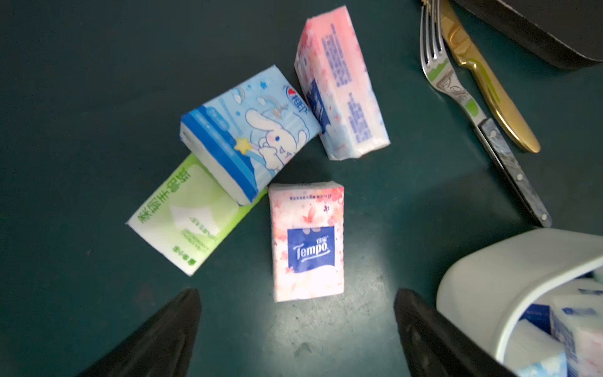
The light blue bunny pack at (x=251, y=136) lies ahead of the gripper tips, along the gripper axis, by 0.05 meters.
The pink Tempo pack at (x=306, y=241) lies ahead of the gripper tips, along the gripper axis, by 0.04 meters.
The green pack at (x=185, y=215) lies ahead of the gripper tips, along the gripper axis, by 0.05 meters.
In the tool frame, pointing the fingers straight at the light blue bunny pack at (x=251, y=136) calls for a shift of 0.03 meters left and 0.06 meters up.
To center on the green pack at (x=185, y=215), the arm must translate left.
